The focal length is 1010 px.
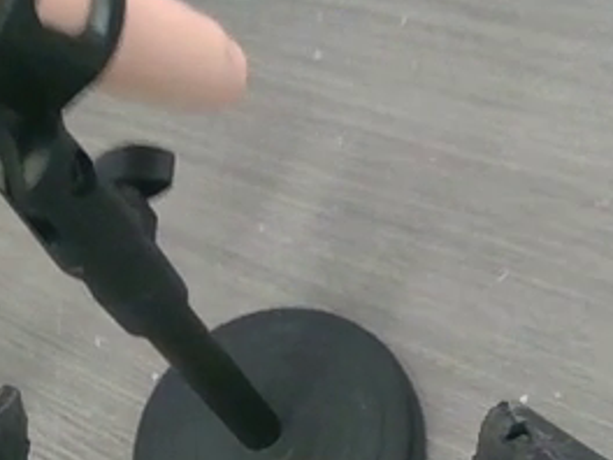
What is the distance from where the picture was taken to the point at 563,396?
0.355 meters

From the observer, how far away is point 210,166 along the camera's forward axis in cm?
46.2

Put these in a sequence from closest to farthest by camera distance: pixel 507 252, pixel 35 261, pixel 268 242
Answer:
pixel 507 252 < pixel 268 242 < pixel 35 261

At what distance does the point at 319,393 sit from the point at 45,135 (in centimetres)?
17.3

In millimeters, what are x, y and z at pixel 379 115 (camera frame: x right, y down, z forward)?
(32, -50, 449)

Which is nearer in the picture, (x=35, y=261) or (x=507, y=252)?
(x=507, y=252)

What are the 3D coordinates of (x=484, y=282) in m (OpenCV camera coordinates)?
(0.068, 0.020, 0.389)

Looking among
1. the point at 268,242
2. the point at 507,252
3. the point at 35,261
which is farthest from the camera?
the point at 35,261

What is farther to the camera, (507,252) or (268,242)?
(268,242)

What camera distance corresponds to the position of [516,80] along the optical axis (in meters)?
0.437

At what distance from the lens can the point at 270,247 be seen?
42.7 cm

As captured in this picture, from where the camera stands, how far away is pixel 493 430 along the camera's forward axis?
14.1 centimetres

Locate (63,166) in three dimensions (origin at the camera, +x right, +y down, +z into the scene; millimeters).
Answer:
(-55, -14, 228)

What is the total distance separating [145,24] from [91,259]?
58 mm

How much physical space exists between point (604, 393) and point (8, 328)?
0.841 feet

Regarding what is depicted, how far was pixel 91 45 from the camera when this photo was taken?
0.221 m

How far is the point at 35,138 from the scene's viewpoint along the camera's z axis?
22.3cm

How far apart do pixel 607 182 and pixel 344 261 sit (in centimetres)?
10.7

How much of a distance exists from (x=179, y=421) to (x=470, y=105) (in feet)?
0.599

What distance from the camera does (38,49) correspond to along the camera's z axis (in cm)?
20.8

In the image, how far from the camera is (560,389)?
0.357 metres

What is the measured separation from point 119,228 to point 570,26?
267mm
